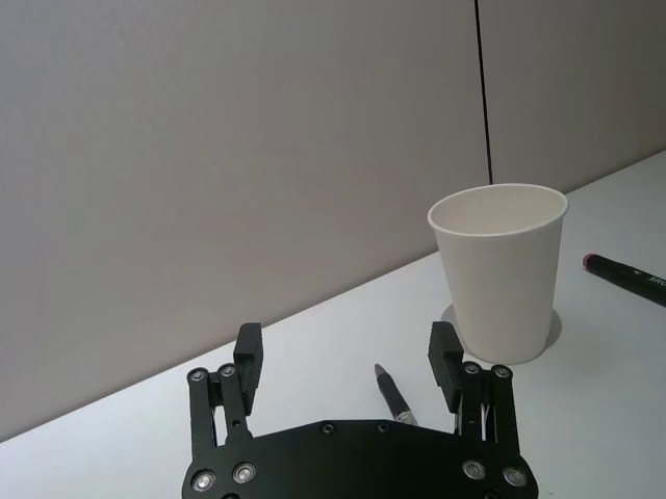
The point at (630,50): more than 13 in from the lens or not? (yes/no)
yes
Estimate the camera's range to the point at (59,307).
~13.5 in
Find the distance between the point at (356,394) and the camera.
~12.2 in
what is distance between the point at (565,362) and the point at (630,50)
~17.6 in
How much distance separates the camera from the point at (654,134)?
~22.8 in
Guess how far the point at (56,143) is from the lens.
~12.0 in
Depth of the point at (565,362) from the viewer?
~11.3 in
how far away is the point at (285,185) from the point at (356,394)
~7.8 in
